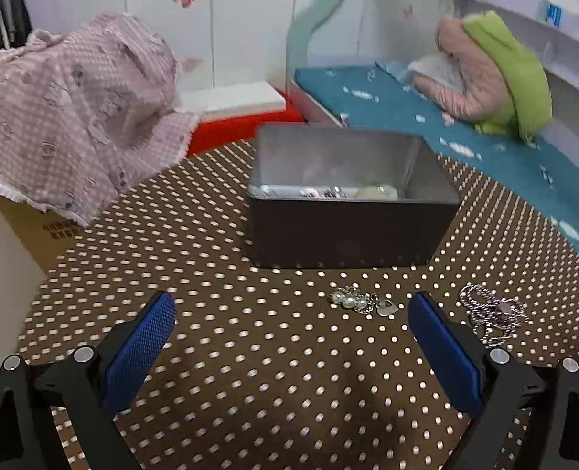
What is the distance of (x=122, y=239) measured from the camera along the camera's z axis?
228 millimetres

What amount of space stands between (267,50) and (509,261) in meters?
1.420

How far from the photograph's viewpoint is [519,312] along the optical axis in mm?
183

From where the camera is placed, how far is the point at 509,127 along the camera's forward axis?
0.990 m

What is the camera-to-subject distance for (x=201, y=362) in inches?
6.53

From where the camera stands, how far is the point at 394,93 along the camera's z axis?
47.55 inches

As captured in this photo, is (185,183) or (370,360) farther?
(185,183)

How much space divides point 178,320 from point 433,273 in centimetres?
19.5

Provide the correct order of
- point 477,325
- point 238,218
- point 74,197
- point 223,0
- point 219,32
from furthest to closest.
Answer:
point 219,32, point 223,0, point 74,197, point 238,218, point 477,325

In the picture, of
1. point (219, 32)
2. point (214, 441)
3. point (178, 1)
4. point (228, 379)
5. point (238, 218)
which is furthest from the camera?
point (219, 32)

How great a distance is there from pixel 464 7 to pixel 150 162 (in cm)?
201.5

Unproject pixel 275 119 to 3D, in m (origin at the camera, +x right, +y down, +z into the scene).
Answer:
(-0.060, -0.487, 1.166)

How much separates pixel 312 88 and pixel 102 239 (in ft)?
3.969

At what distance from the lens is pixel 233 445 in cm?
13.1

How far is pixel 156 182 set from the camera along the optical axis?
282mm

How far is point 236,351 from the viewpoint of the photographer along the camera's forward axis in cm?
17.2

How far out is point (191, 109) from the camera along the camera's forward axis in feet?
3.575

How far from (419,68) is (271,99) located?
748mm

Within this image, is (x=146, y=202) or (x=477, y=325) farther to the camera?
(x=146, y=202)

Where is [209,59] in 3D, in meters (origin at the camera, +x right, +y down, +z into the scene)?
(-0.390, -0.828, 1.182)

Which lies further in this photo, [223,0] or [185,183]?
[223,0]

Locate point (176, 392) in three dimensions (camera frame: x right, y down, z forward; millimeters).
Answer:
(-68, 97, 150)

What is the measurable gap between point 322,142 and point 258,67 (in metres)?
1.312
